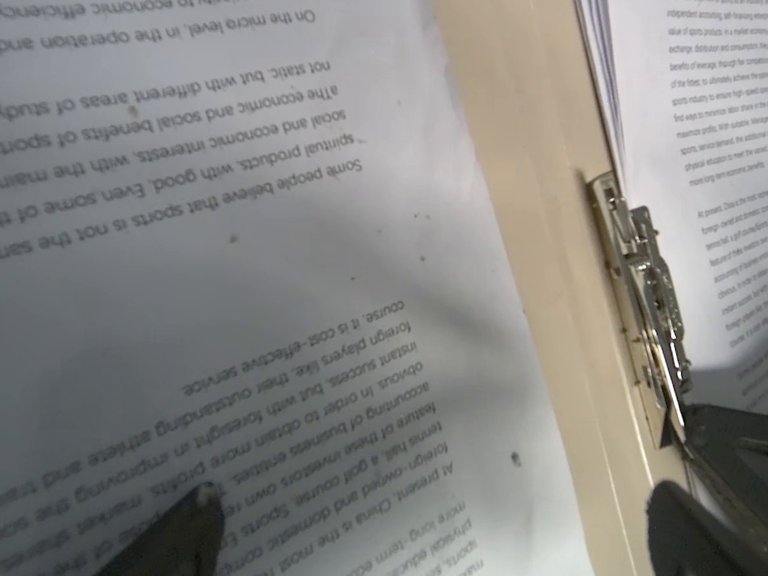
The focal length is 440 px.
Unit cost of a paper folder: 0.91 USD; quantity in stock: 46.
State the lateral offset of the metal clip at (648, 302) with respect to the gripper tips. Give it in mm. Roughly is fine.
Roughly 80 mm right for the metal clip at (648, 302).

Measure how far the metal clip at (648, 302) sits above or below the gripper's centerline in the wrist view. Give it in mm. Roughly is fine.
I'd say 4 mm up.

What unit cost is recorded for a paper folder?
0.91 USD

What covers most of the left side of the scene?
The left side is mostly covered by a white sheet of paper bearing printed text.

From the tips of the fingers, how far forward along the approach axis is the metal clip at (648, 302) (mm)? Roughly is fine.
About 73 mm.

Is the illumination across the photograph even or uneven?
Uneven, with some shadowed areas.

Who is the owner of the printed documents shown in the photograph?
The owner of the documents cannot be determined from the photograph.

